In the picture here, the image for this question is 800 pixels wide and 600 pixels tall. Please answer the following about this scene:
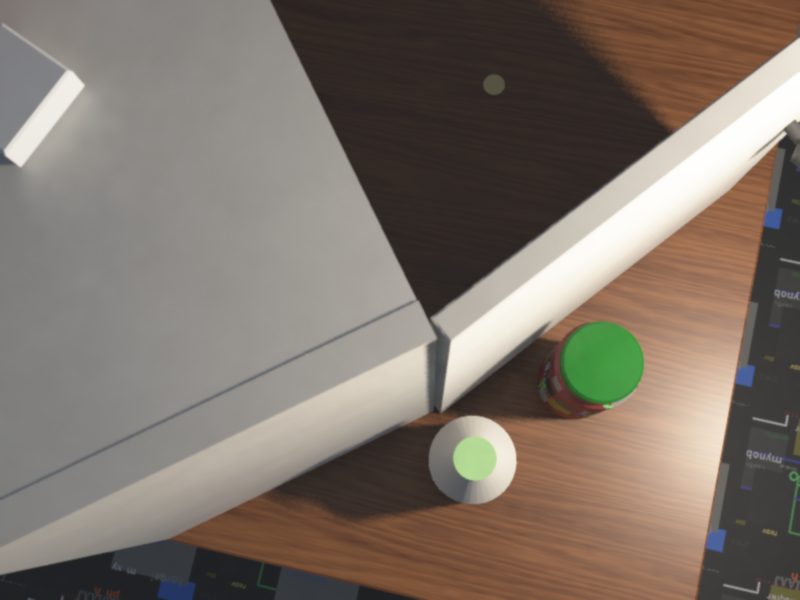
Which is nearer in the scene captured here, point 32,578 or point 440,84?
point 440,84

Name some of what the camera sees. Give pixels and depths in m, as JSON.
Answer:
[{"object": "bottle", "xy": [472, 460], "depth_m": 0.757}, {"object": "jar", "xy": [591, 370], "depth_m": 0.766}]

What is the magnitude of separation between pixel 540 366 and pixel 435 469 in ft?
0.530

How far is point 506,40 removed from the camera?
96.9 cm

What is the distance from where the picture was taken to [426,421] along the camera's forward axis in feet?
3.006

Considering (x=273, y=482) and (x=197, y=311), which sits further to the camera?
(x=273, y=482)

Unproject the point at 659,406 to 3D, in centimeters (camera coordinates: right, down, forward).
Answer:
(21.6, 8.9, 91.3)

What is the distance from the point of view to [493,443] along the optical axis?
0.782m

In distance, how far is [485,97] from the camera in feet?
3.154

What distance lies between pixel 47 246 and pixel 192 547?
44.81 inches

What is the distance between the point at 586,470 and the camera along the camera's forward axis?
2.972ft

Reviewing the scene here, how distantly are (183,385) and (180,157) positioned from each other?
0.099 meters

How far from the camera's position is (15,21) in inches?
19.14

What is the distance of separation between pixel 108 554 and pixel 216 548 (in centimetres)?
70.1

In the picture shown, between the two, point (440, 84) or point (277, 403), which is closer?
point (277, 403)

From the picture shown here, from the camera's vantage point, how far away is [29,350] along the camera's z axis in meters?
0.462

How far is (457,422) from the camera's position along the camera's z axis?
804mm

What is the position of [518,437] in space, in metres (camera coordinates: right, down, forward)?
(0.098, 0.114, 0.912)
